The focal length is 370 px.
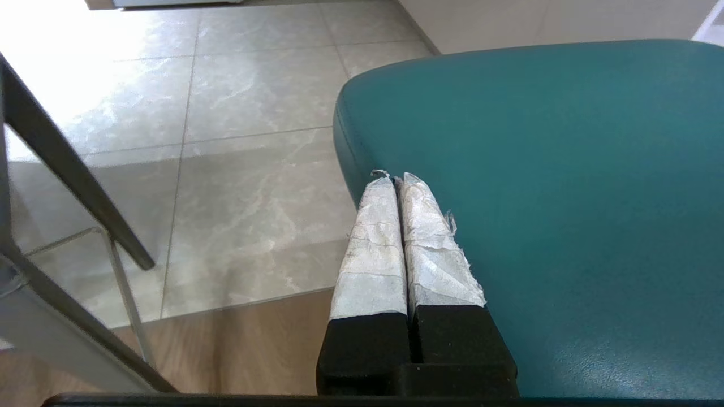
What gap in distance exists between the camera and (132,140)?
45.69 inches

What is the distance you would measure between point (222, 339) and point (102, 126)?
0.888 meters

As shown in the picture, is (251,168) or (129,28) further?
(129,28)

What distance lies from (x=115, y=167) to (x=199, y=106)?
360 mm

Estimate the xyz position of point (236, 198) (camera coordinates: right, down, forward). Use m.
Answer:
(-0.353, -0.031, 1.026)

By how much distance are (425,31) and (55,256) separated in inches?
54.16

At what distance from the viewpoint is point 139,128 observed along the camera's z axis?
3.939 ft

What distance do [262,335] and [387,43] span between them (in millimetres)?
1425

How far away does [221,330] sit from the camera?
2.547 feet

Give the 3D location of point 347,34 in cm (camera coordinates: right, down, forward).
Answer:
(-7.1, -82.8, 173.2)

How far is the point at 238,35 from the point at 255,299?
1.337m

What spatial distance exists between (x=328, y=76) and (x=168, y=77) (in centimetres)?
61.4

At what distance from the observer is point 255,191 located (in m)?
1.048

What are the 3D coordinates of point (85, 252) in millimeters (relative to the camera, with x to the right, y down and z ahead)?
(-664, 104, 872)

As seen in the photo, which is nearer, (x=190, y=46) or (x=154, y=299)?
(x=154, y=299)

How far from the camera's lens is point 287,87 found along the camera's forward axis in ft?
4.623

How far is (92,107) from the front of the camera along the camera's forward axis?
1.257 metres

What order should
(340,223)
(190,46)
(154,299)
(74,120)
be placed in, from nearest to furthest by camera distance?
(154,299)
(340,223)
(74,120)
(190,46)

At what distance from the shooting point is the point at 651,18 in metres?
0.607

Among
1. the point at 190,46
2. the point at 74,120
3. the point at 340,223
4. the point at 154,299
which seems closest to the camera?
the point at 154,299

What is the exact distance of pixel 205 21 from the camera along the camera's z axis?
1.725 metres

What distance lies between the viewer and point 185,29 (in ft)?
5.457
